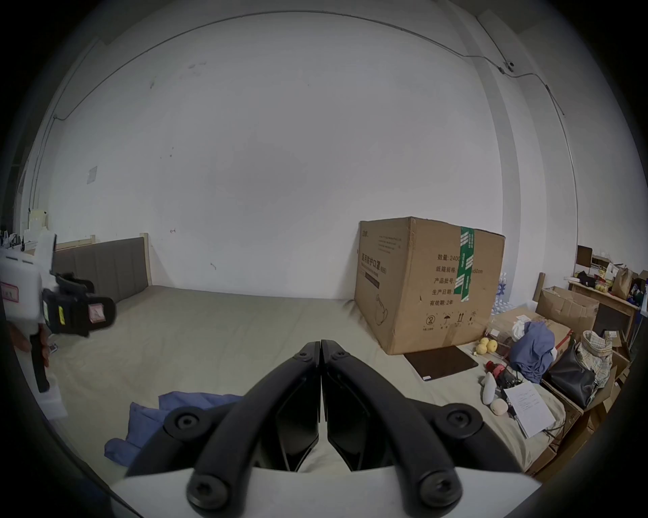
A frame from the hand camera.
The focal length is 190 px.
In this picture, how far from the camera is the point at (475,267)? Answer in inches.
24in
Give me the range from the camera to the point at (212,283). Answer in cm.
112cm
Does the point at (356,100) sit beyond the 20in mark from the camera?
yes
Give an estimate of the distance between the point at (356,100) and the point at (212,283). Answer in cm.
157cm
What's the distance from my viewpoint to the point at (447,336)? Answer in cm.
64cm
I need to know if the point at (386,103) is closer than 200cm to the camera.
yes
